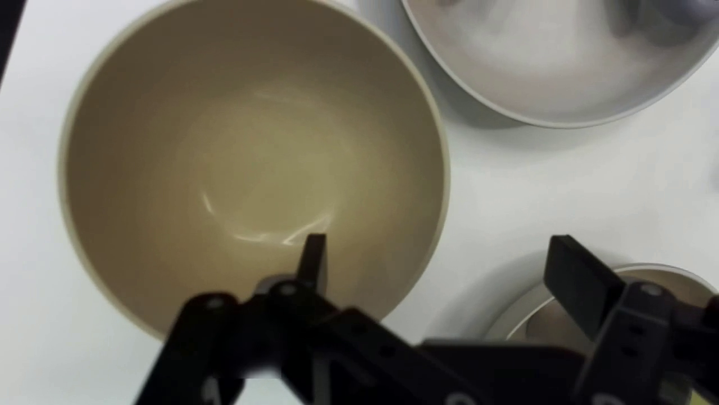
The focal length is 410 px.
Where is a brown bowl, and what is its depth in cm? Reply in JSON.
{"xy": [253, 135], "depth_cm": 22.1}
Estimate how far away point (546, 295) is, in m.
0.265
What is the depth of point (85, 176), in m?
0.156
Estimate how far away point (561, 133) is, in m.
0.284
